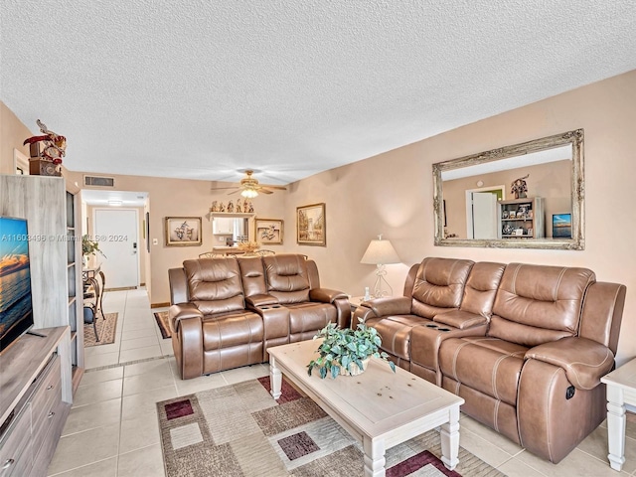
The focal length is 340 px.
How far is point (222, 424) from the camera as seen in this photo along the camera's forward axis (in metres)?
2.36

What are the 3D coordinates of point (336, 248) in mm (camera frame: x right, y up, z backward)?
(305, -173, -5645)

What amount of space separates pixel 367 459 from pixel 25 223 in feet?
8.37

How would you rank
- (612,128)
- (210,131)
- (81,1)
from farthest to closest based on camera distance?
1. (210,131)
2. (612,128)
3. (81,1)

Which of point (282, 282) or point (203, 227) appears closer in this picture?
point (282, 282)

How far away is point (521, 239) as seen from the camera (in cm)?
303

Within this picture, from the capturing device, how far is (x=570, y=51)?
2072 mm

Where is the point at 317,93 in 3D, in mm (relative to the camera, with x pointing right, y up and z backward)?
(-4, 1126, -2646)

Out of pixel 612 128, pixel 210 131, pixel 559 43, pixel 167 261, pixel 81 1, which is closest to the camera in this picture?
pixel 81 1

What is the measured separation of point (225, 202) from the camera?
6.79m

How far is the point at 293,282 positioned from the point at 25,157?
2.96m

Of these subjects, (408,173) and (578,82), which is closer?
(578,82)

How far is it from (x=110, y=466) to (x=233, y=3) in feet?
8.39

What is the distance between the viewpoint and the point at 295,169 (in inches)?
221

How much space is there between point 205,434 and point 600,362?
98.4 inches

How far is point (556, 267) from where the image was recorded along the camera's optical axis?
2.55 m

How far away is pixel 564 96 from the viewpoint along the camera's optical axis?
2.70m

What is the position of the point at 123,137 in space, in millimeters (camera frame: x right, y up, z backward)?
(-2125, 1103, -3719)

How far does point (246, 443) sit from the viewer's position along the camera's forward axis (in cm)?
214

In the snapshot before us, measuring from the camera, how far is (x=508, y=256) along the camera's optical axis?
10.3ft

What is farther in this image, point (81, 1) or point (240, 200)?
point (240, 200)

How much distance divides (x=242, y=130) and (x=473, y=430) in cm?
326

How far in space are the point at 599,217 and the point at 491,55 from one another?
150 centimetres
